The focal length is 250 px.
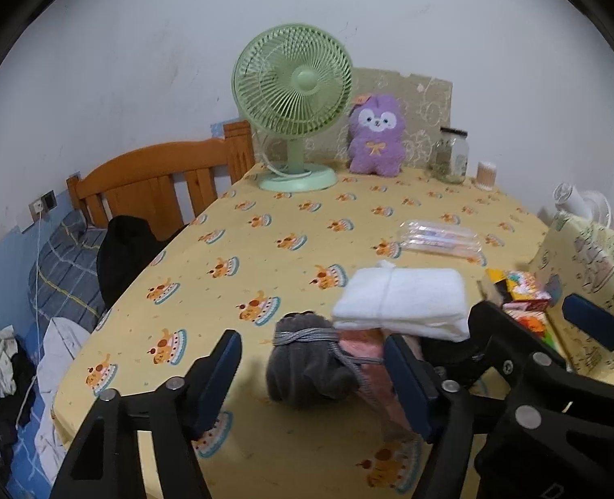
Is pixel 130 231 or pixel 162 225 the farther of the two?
pixel 162 225

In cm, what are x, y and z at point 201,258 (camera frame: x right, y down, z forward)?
(-13.2, 1.0, 29.2)

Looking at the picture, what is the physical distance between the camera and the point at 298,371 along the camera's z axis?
12.6 centimetres

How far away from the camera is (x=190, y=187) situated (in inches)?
28.97

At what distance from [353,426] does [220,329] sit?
13.3 centimetres

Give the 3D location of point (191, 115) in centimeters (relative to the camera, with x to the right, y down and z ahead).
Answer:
(-35.2, -41.7, 63.0)

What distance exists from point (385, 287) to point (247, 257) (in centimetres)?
17.9

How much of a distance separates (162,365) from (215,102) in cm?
70.7

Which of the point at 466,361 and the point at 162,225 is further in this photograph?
the point at 162,225

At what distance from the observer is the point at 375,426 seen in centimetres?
12.0

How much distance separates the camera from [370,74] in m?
0.53

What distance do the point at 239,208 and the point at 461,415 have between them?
1.394ft

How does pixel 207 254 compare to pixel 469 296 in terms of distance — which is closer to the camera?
pixel 469 296

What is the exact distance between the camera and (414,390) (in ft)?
0.23

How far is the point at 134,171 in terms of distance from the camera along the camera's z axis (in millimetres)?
711

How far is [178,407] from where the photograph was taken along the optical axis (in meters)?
0.06

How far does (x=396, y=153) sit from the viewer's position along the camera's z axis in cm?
53.7

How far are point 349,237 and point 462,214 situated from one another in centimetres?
23.4

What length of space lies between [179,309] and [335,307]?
15.7 cm

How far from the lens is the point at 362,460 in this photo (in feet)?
0.33

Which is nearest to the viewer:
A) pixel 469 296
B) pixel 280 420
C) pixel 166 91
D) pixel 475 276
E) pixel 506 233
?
pixel 280 420

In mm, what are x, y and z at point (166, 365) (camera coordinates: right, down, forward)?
(-114, 90, 162)

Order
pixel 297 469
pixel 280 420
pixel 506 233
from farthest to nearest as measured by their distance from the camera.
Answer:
pixel 506 233
pixel 280 420
pixel 297 469
